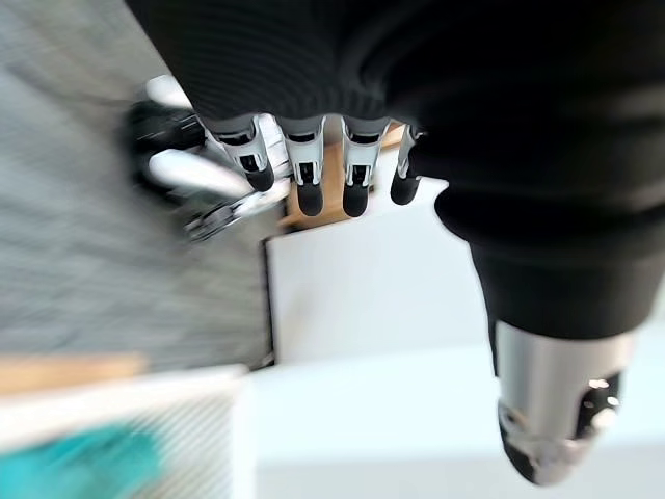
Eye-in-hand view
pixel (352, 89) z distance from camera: 0.071 meters
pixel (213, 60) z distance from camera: 0.069 meters
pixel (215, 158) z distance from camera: 0.972 meters
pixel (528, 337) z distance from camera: 0.071 meters
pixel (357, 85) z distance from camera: 0.069 meters
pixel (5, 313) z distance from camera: 0.619 meters
